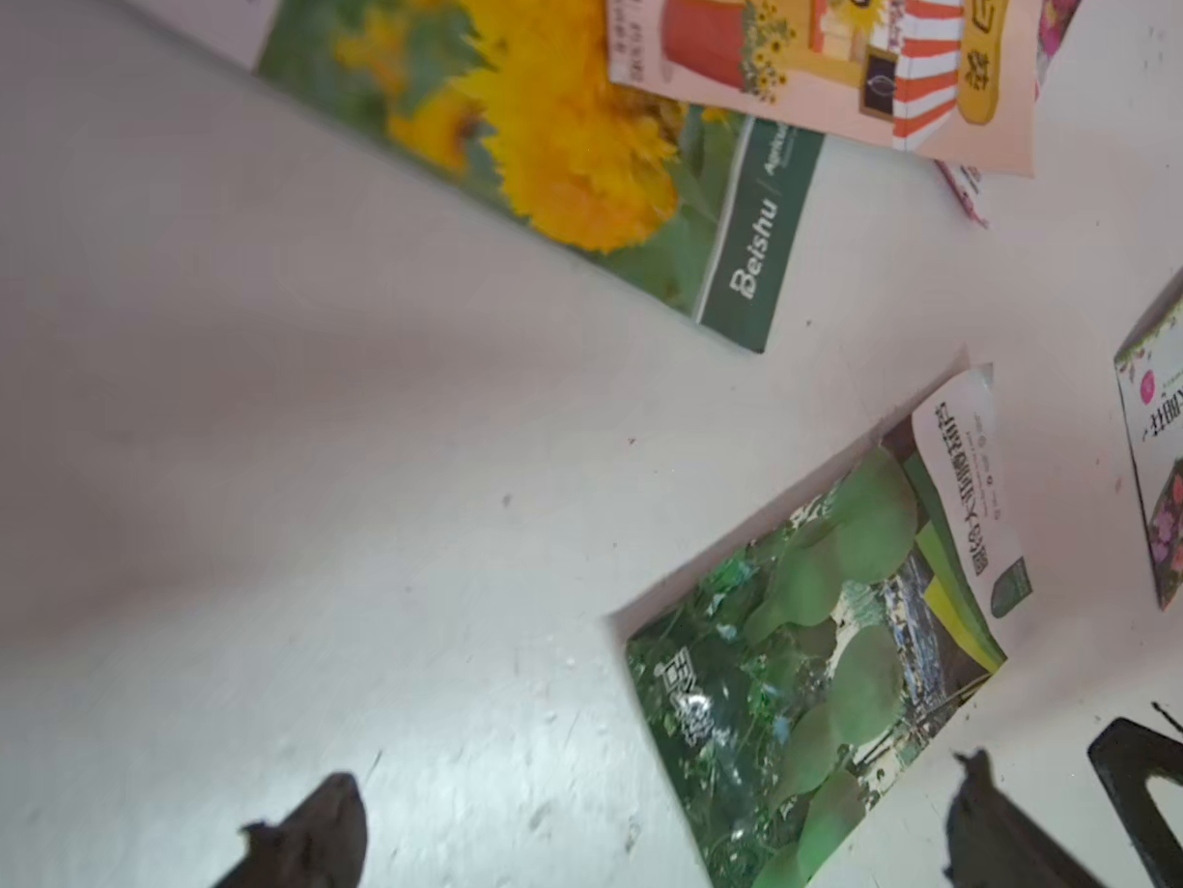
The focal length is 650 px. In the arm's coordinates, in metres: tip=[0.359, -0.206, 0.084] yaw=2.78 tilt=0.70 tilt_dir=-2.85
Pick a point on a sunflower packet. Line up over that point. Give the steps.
Sunflower packet: at (1168, 363)
Where the gripper would land: (486, 658)
Gap right in the picture ≈ 0.354 m
Gap up in the picture ≈ 0.073 m
Picture right, in the arm's axes = (cos(yaw), sin(yaw)) = (cos(2.78), sin(2.78)) = (-0.935, 0.354)
Picture up, in the arm's axes = (-sin(yaw), cos(yaw)) = (-0.354, -0.935)
Move = gap right · picture right + gap up · picture up = 0.354 · (-0.935, 0.354) + 0.073 · (-0.354, -0.935) = (-0.357, 0.057) m
Target = tip + move = (0.359, -0.206) + (-0.357, 0.057) = (0.002, -0.149) m
Length of the move = √((-0.357)² + 0.057²) = 0.362 m
Lined up before the move (within 0.02 m)? 0.362 ≥ 0.02, so no
